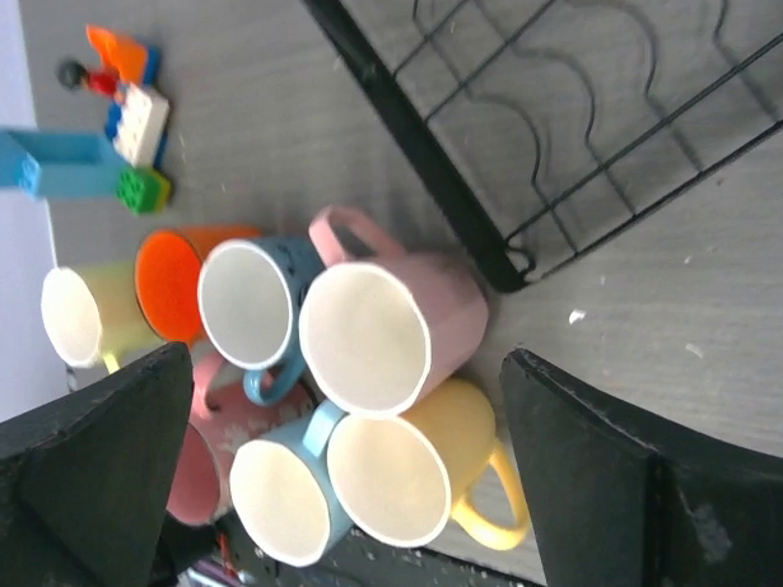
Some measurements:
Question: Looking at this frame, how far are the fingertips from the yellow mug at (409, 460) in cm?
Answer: Distance is 18 centimetres.

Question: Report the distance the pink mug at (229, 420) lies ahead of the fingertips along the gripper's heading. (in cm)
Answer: Around 10 centimetres forward.

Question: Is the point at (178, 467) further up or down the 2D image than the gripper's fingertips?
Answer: The point at (178, 467) is further down in the 2D image.

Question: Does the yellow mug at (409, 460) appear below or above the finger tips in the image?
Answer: In the image, the yellow mug at (409, 460) is below the finger tips.

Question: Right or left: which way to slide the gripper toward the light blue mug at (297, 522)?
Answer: The light blue mug at (297, 522)? left.

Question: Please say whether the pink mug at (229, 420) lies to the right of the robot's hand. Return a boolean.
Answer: False

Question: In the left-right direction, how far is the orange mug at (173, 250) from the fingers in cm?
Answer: Looks like 13 centimetres left.

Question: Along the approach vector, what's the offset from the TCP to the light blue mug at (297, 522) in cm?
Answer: Approx. 3 centimetres.

